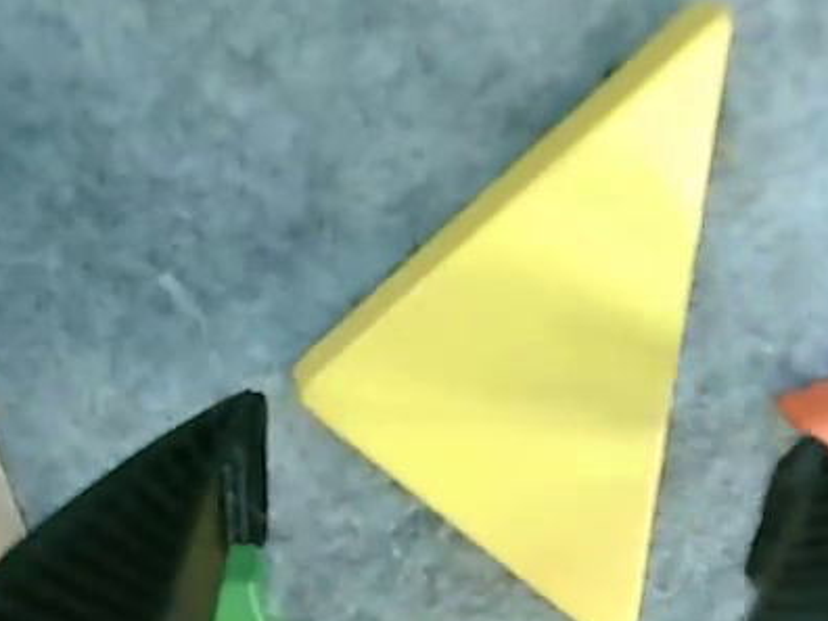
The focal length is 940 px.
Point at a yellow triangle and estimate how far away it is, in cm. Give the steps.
Pixel: (561, 373)
Edges: (382, 284), (681, 332)
Apparent size = √((681 - 382)² + (332 - 284)²) = 303 px
Physical size ≈ 3.9 cm
Distance from the camera = focal length · physical size / apparent size = 940 · 3.9 / 303 = 12.1 cm
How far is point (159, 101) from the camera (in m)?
0.118
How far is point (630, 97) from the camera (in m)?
0.109
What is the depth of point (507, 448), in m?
0.128
